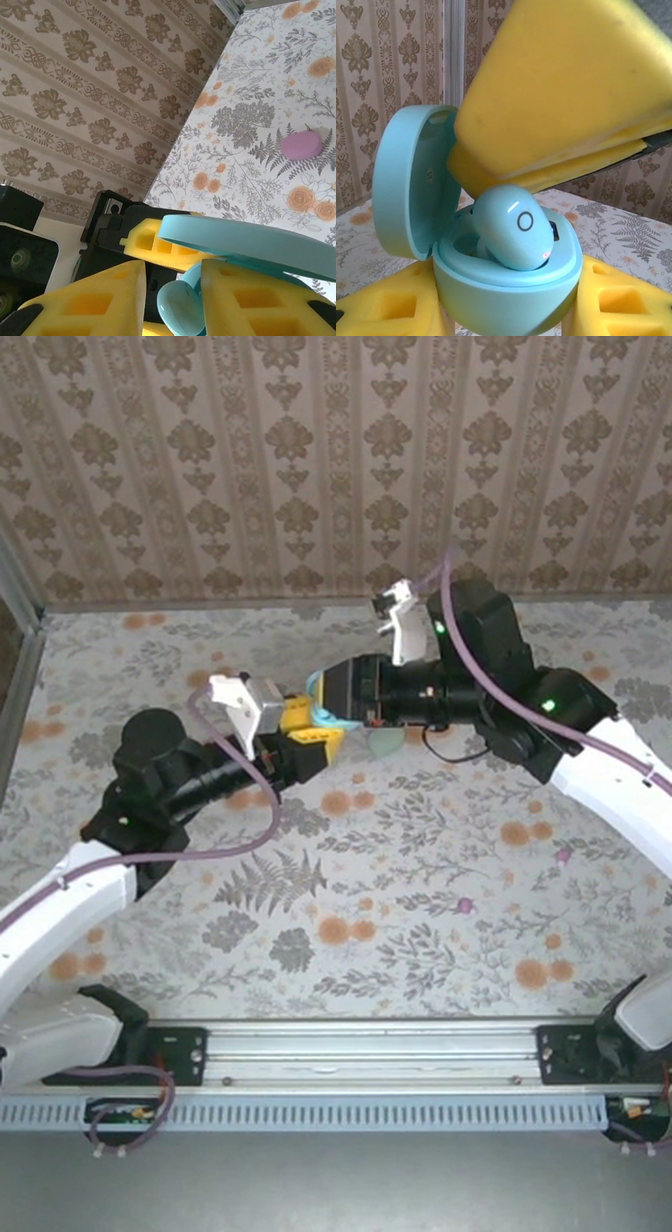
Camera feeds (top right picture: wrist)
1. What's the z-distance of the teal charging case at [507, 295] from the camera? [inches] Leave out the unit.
2.5
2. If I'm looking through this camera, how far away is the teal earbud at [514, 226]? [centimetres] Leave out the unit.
6.1
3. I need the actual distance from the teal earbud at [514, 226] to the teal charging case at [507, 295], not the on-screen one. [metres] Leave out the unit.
0.015
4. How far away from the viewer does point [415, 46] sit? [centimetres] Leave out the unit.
70.3
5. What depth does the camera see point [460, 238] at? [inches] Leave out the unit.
3.1
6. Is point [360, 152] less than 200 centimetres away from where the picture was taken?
Yep
